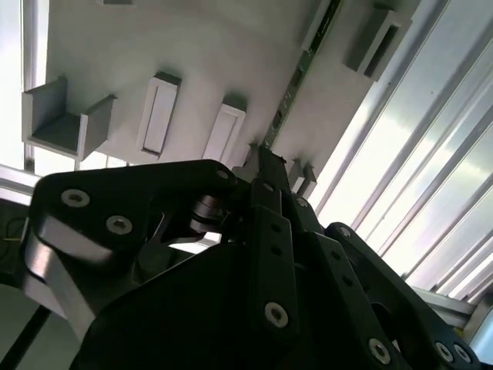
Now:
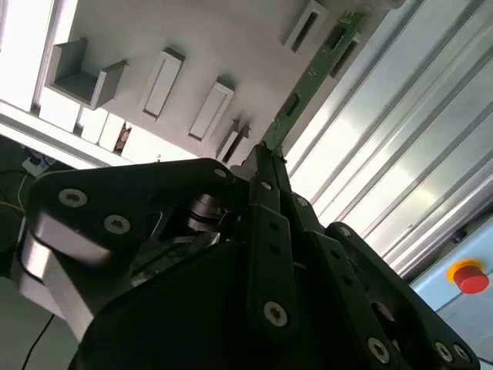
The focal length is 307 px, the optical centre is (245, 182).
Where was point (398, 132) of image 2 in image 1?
[459, 125]
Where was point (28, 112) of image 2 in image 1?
[23, 170]
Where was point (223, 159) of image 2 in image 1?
hidden
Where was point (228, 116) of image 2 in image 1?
[243, 141]
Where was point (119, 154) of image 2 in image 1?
hidden
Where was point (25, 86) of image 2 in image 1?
[12, 141]
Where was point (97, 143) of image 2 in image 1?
hidden
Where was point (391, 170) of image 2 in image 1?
[453, 173]
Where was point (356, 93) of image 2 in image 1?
[398, 87]
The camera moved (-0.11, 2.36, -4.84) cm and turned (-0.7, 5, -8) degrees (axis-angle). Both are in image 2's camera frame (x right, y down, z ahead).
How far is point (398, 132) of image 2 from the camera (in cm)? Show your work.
Same point in image 1: (459, 125)
Lens distortion: small
With the camera's turn undone = (459, 125) rotated by (0.7, -5, 8) degrees = (427, 151)
Parallax in x = 427 - 398 = 29 px
Pixels from centre = 427 - 245 = 182 px
Depth = (focal length * move right - pixels from centre * move ahead) / parallax = (307 * (-0.11) - 182 * (-4.84)) / 29 = (-33.77 - (-880.88)) / 29 = 847.11 / 29 = 29.2 cm
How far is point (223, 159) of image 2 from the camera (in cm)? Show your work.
Same point in image 1: hidden, so can't triangulate
Depth ≈ 27.5 cm
